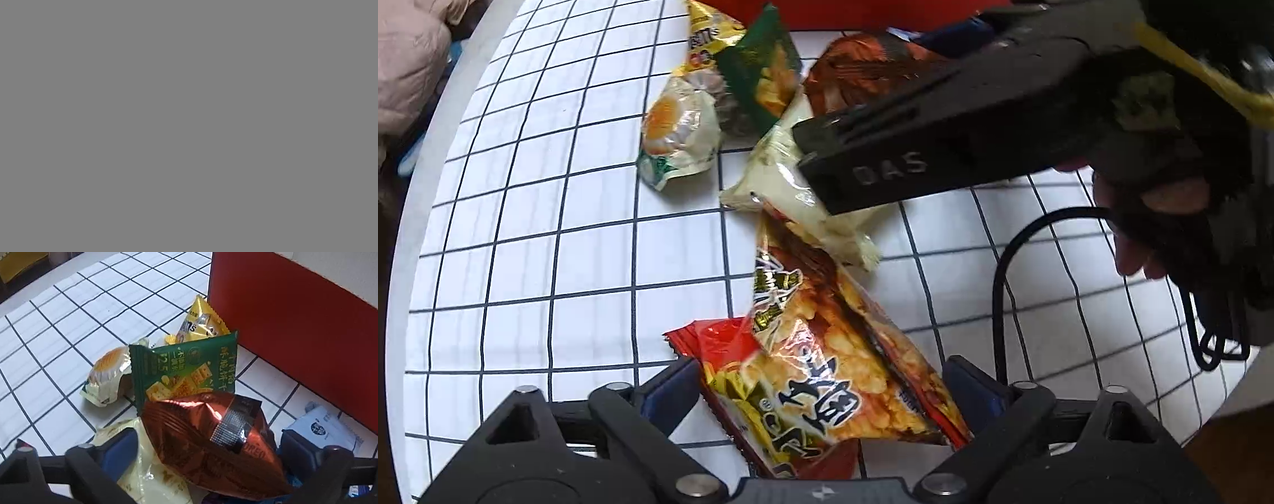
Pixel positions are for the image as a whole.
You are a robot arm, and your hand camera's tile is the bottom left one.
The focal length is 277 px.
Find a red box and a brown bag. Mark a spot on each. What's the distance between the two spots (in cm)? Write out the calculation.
Red box: pixel (346, 353), depth: about 18.8 cm
Brown bag: pixel (213, 446), depth: about 11.8 cm
Difference in the image plane: about 10.9 cm
Depth difference = 18.8 - 11.8 = 7.0 cm
Straight-line distance = sqrt(difference in the image plane^2 + depth difference^2) = sqrt(10.9^2 + 7.0^2) = 13.0 cm
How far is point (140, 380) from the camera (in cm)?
17.5
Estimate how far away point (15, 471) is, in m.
0.069
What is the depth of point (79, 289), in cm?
30.5
